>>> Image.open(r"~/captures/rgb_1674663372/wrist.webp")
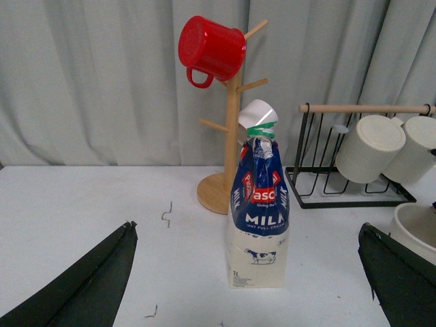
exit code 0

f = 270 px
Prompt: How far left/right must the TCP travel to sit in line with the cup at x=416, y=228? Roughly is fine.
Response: Right: 11 inches

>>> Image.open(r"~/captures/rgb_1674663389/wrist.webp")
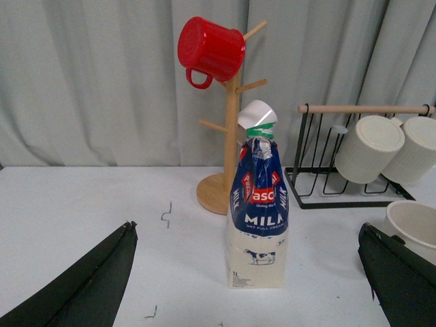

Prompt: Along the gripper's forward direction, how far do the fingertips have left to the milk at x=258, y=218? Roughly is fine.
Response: ~6 inches

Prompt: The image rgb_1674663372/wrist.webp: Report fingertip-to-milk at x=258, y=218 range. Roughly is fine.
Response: ~8 inches

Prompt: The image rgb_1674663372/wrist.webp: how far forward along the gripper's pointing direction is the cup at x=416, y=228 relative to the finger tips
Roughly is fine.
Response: ~9 inches

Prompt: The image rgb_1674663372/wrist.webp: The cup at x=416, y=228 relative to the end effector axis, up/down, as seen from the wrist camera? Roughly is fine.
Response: Down: 8 inches

